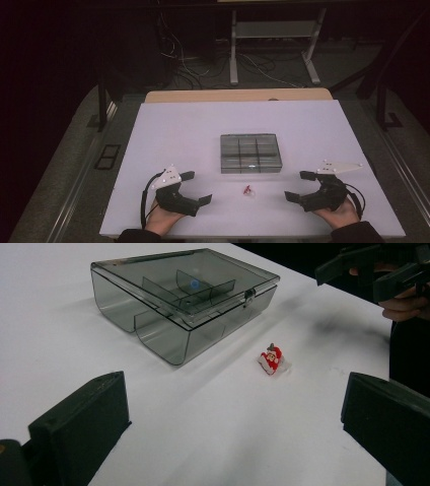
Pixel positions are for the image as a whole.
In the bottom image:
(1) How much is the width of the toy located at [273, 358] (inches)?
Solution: 1
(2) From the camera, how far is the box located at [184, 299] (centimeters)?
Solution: 24
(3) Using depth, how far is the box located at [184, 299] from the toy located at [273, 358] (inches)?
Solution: 5
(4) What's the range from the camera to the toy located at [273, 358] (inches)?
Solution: 9
